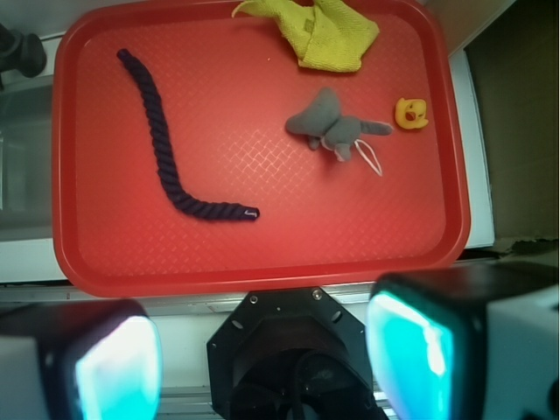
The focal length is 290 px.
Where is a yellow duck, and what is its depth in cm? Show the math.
Location: (411, 114)
Edge pixels: (395, 114), (426, 114)
Size in the image = 426 - 395 = 31 px
Real size ≈ 3.0 cm
Distance = focal length × real size / size in the image = 290 × 3.0 / 31 = 28.1 cm
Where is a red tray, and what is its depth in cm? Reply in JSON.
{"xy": [263, 262], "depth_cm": 28.6}
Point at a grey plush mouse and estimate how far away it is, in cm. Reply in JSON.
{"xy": [337, 127], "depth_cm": 25.8}
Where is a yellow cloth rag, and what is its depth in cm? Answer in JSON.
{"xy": [332, 40], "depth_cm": 28.3}
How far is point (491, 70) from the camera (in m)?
0.278
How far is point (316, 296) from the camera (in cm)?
27.6
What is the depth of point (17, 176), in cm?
29.6
